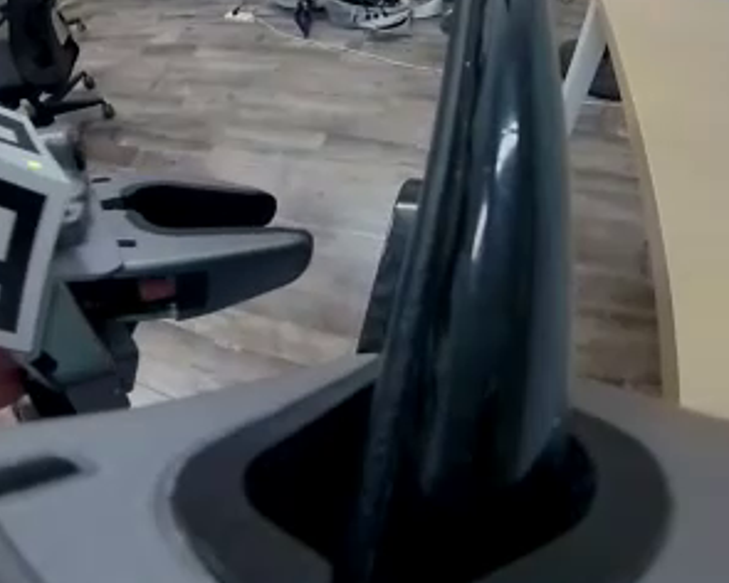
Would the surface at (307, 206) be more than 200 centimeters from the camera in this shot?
No

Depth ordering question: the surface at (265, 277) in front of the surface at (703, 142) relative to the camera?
Yes

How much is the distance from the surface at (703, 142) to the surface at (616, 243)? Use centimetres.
Approx. 85.6 centimeters

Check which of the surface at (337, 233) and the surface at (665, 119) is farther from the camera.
The surface at (337, 233)

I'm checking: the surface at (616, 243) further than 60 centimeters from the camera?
Yes

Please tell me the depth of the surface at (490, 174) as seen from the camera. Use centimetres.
Approx. 6.1 centimeters

